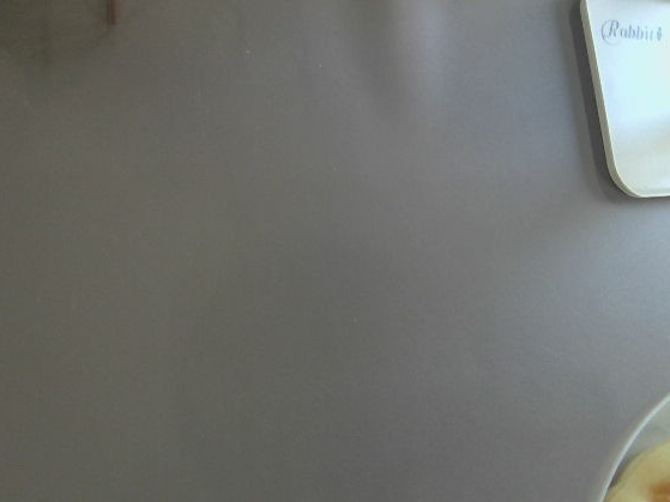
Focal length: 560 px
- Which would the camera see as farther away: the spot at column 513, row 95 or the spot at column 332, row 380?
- the spot at column 513, row 95
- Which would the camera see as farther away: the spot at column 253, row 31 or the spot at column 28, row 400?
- the spot at column 253, row 31
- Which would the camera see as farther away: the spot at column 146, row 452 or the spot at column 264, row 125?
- the spot at column 264, row 125
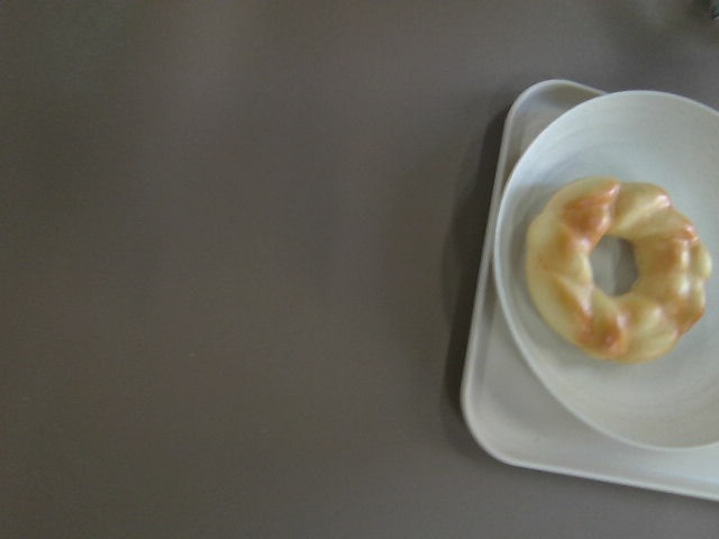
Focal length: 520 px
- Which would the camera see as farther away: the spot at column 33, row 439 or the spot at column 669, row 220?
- the spot at column 669, row 220
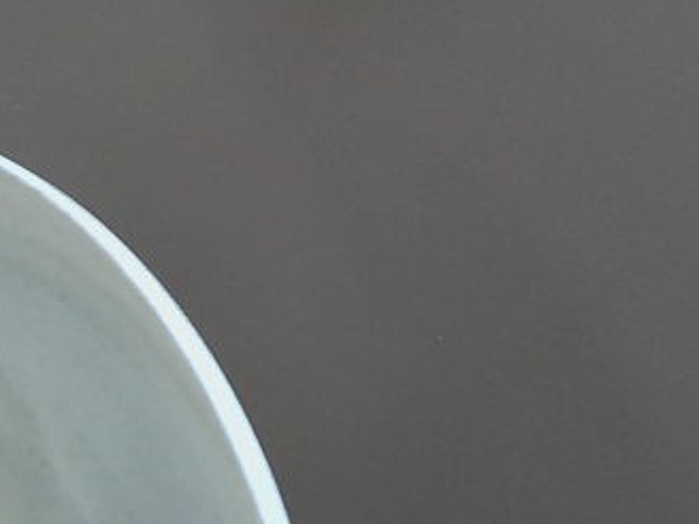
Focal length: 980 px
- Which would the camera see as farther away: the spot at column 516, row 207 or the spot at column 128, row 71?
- the spot at column 128, row 71
